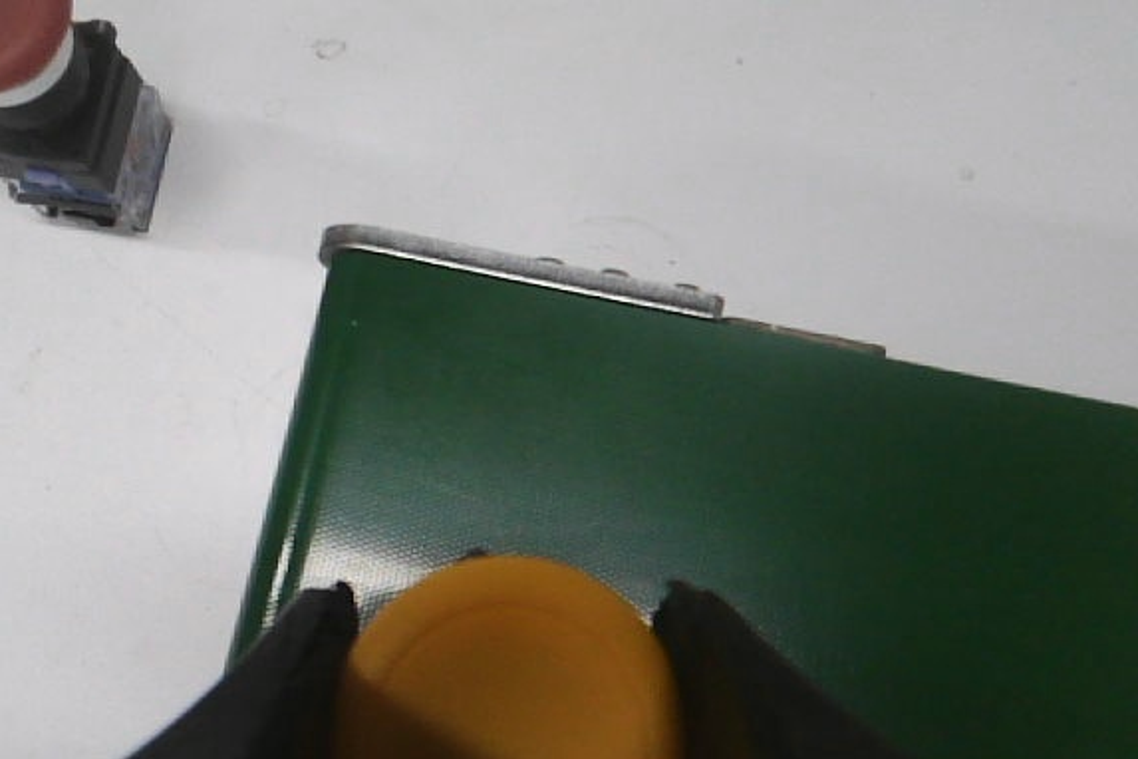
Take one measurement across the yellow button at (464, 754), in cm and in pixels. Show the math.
Real span ~ 3.8 cm
Edges: (334, 754), (680, 754)
Span in pixels = 680 - 334 = 346 px
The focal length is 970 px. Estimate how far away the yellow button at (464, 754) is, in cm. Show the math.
Depth = focal length * real span / span in pixels = 970 * 3.8 / 346 = 10.7 cm
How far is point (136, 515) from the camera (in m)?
0.251
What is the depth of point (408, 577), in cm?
18.2
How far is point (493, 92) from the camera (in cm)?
27.7
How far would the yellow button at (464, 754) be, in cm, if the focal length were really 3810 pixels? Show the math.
Depth = focal length * real span / span in pixels = 3810 * 3.8 / 346 = 41.8 cm
